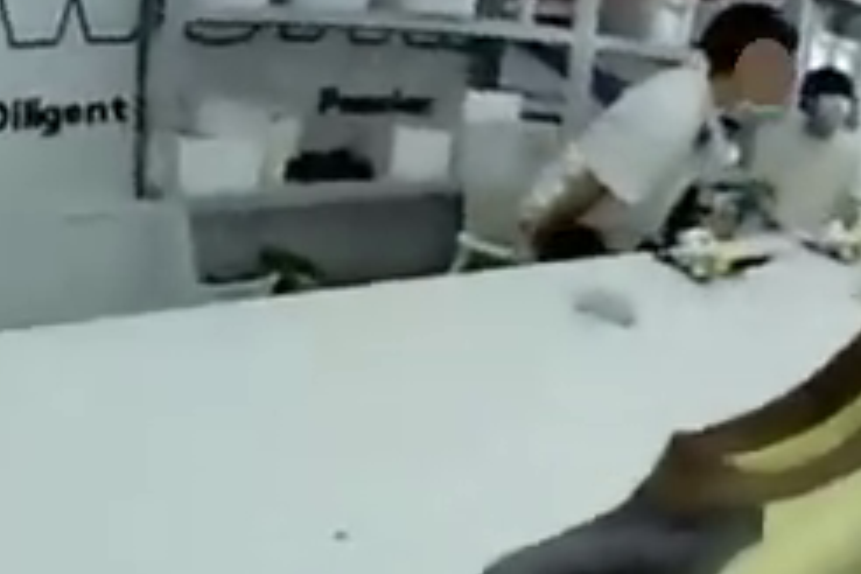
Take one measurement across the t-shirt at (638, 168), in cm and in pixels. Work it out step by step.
Actual span: about 29.5 cm
Edges: (596, 124), (673, 205)
Apparent span = sqrt((673 - 596)^2 + (205 - 124)^2) = 112 px
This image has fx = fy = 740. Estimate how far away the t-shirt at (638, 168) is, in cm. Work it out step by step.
Depth = focal length * actual span / apparent span = 740 * 29.5 / 112 = 194.9 cm
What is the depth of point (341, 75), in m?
2.87
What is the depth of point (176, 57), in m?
1.88
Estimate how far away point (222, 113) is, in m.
2.18
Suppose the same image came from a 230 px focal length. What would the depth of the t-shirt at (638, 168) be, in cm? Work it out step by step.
Depth = focal length * actual span / apparent span = 230 * 29.5 / 112 = 60.6 cm
